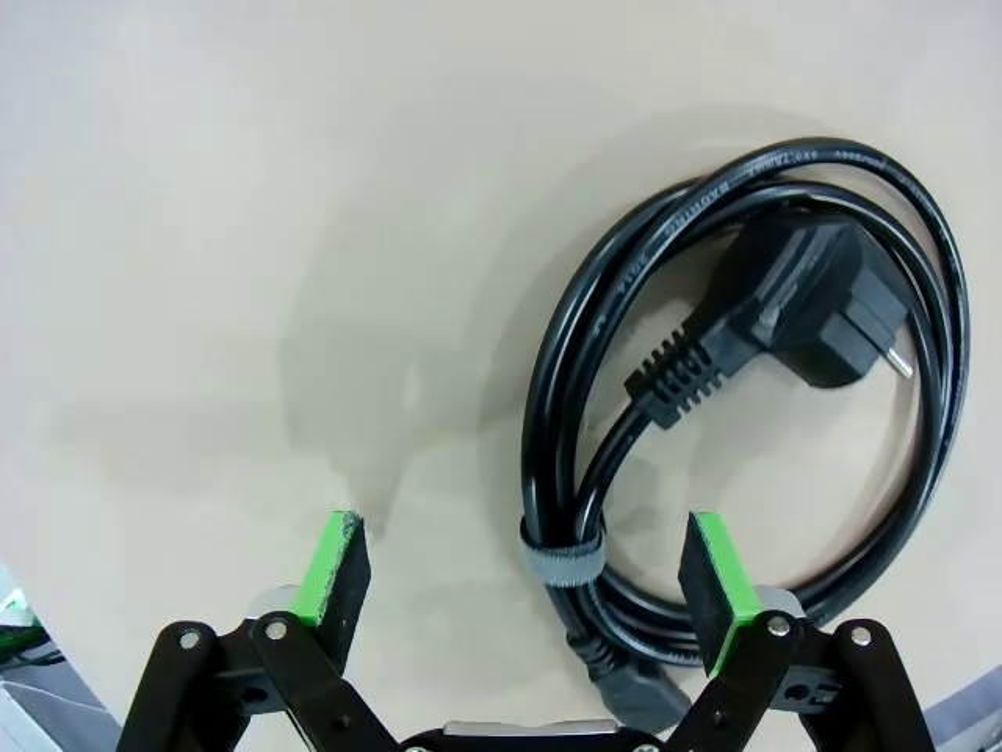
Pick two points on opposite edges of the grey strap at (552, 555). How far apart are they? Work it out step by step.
Real span ≈ 2.1 cm
Opposite edges: (523, 552), (605, 562)
Span in pixels = √((605 - 523)² + (562 - 552)²) = 83 px
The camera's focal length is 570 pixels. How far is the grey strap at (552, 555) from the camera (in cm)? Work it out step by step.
Distance from the camera = focal length · real span / span in pixels = 570 · 2.1 / 83 = 14.4 cm
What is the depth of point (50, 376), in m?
0.136
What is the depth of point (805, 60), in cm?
11.1
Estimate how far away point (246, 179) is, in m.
0.120
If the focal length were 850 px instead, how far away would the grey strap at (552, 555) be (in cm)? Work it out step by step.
Distance from the camera = focal length · real span / span in pixels = 850 · 2.1 / 83 = 21.5 cm
